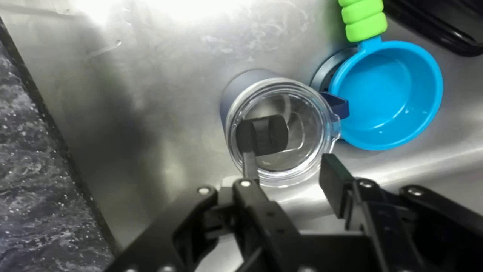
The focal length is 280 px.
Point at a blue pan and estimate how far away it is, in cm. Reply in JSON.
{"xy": [385, 94], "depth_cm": 33.6}
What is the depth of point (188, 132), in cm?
33.5
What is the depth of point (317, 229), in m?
0.390
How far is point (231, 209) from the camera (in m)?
0.118
